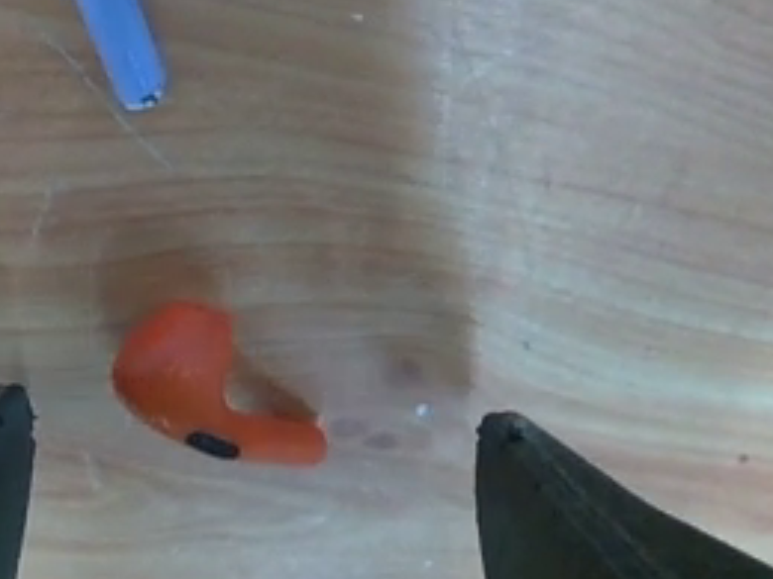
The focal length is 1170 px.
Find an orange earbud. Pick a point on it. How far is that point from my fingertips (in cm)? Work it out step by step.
Where the fingertips would meet: pixel (244, 428), depth ≈ 14.9 cm
Orange earbud: pixel (176, 360), depth ≈ 14.4 cm
Ahead = object depth - fingertip depth = 14.4 - 14.9 = -0.5 cm
Right of the fingertips ≈ -0.8 cm
Down from the fingertips ≈ -0.9 cm
Total distance = √(ahead² + right² + down²) = √((-0.5)² + (-0.8)² + (-0.9)²) = 1.3 cm
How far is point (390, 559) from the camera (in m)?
0.173
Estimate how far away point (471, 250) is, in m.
0.148
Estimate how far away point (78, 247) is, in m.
0.143
